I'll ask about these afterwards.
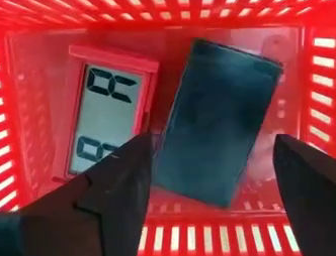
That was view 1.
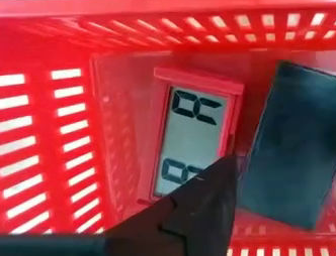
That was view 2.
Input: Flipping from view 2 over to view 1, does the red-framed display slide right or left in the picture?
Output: Left.
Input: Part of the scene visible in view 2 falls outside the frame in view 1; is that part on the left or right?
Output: Left.
